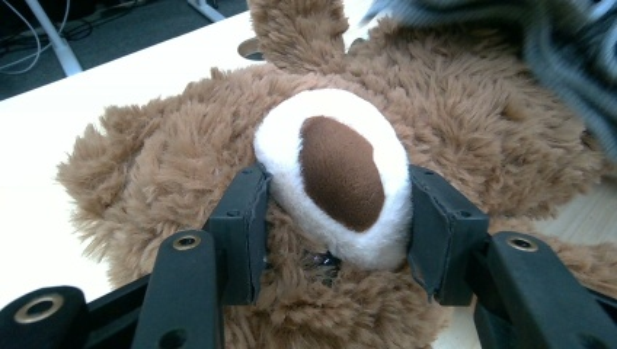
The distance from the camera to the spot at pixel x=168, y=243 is 6.8cm.
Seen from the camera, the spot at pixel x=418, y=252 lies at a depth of 9.1cm.
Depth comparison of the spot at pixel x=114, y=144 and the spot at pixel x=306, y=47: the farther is the spot at pixel x=306, y=47.
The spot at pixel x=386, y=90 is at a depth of 15.9cm.
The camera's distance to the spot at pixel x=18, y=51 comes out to 153.1cm.
